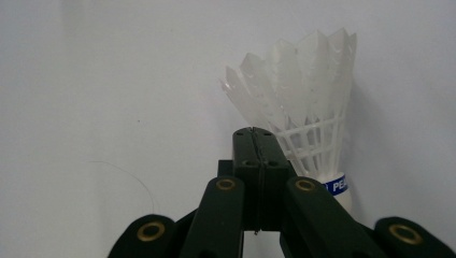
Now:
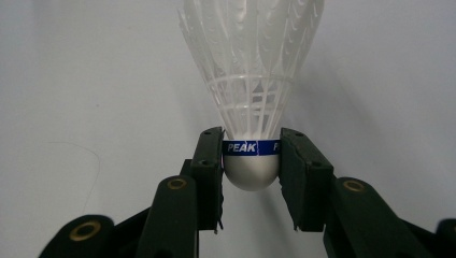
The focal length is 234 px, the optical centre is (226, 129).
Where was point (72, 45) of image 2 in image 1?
[106, 51]
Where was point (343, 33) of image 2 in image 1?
[435, 41]
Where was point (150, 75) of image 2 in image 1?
[199, 88]
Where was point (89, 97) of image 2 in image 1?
[128, 111]
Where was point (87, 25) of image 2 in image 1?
[122, 28]
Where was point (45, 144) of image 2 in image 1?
[78, 166]
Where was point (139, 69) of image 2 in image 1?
[186, 80]
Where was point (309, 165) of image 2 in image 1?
on the gripper
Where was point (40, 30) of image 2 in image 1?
[69, 34]
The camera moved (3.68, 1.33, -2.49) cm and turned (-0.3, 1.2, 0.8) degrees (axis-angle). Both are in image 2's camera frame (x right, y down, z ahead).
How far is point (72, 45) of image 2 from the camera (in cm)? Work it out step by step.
Same point in image 1: (106, 51)
Lens distortion: small
Without the rotation = (106, 51) rotated by (0.3, -1.2, -0.8) degrees = (98, 50)
Shift in x = 98 - 72 = 26 px
Pixels from centre = 98 - 226 = -128 px
Depth = (focal length * move right - pixels from centre * move ahead) / shift = (234 * 3.68 - (-128) * (-2.49)) / 26 = (861.12 - 318.72) / 26 = 542.4 / 26 = 20.9 cm
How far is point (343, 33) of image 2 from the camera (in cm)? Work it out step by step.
Same point in image 1: (435, 41)
Lens distortion: small
Without the rotation = (435, 41) rotated by (0.3, -1.2, -0.8) degrees = (426, 38)
Shift in x = 426 - 343 = 83 px
Pixels from centre = 426 - 226 = 200 px
Depth = (focal length * move right - pixels from centre * move ahead) / shift = (234 * 3.68 - 200 * (-2.49)) / 83 = (861.12 - (-498)) / 83 = 1359.12 / 83 = 16.4 cm
